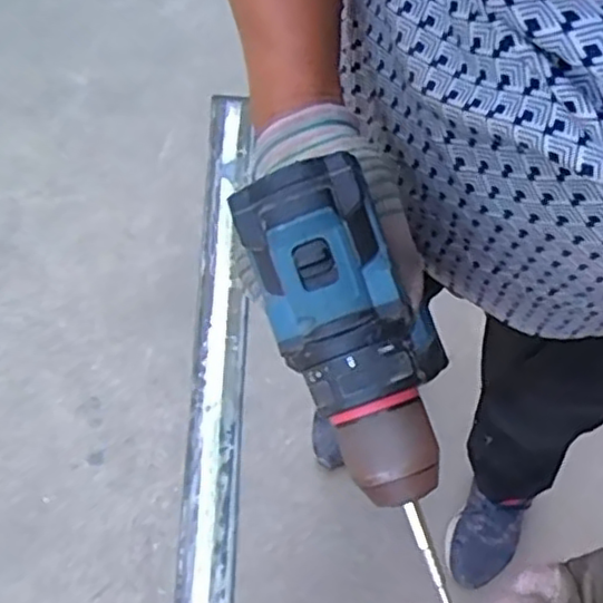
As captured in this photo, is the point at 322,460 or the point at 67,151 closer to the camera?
the point at 322,460

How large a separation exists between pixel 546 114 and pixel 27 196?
50.76 inches

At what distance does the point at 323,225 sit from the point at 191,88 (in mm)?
1306

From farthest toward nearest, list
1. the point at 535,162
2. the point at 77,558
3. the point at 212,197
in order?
the point at 77,558
the point at 212,197
the point at 535,162

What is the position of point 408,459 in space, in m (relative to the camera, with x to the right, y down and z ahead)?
(0.042, 0.062, 0.281)

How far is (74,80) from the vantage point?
152.3 centimetres

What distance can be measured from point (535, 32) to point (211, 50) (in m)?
1.36

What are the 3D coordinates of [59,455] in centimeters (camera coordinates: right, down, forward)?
(-42.2, 26.9, 125.3)

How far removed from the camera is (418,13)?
0.34m

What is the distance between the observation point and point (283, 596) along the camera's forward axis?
1.17 m

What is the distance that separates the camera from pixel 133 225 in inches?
55.13

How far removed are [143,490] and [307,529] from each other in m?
0.29

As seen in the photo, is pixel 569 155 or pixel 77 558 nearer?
pixel 569 155

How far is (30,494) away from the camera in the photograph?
122.1cm

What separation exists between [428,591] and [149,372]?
0.62 m

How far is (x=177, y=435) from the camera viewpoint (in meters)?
1.28

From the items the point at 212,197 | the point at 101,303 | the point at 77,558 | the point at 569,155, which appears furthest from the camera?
the point at 101,303

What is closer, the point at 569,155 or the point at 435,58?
the point at 569,155

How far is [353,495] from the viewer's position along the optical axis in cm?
124.1

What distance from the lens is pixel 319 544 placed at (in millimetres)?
1214

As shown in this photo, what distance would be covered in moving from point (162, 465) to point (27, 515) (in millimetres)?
235

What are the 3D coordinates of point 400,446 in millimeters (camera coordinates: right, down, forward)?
(39, 57, 282)

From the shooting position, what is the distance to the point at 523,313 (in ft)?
1.58
